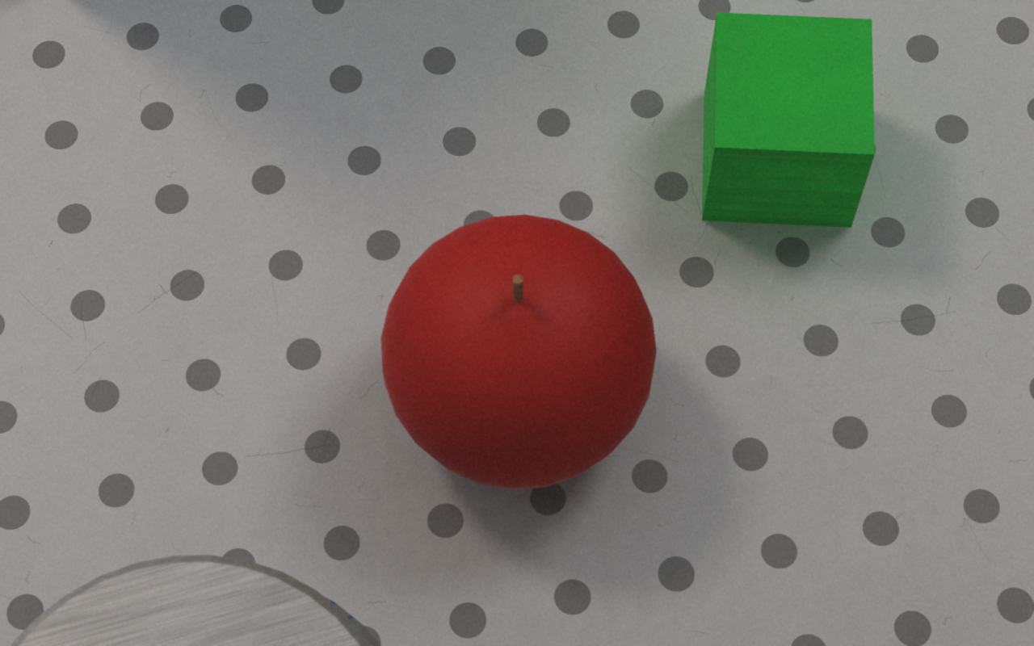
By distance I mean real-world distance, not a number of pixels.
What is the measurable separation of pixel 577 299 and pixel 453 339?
31 millimetres

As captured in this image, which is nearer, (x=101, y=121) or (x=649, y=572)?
(x=649, y=572)

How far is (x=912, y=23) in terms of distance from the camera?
1.952ft

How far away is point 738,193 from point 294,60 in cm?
13.7

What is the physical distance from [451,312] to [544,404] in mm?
31

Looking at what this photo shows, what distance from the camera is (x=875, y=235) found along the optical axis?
0.566 meters

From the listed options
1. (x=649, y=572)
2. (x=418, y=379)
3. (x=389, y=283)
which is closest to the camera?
(x=418, y=379)

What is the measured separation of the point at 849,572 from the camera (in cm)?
52.5

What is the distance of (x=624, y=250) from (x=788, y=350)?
5.4 cm

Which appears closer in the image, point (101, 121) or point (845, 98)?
point (845, 98)

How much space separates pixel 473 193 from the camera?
57.2 centimetres

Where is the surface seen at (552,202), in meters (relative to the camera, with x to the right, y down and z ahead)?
(0.010, -0.034, 0.571)

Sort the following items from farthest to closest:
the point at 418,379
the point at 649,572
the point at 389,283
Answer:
the point at 389,283, the point at 649,572, the point at 418,379

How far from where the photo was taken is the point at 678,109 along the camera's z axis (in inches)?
22.95

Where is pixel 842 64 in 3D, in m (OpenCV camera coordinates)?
(0.087, -0.069, 0.540)

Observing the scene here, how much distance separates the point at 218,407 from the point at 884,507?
179 millimetres

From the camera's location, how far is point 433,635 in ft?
1.702

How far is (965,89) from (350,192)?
7.07 inches

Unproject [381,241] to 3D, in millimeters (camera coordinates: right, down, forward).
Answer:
(-38, -23, 566)

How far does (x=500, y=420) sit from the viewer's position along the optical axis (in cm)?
48.6

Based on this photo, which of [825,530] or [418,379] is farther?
[825,530]

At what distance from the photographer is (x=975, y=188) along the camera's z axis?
57.2 cm

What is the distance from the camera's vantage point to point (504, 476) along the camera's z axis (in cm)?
50.0
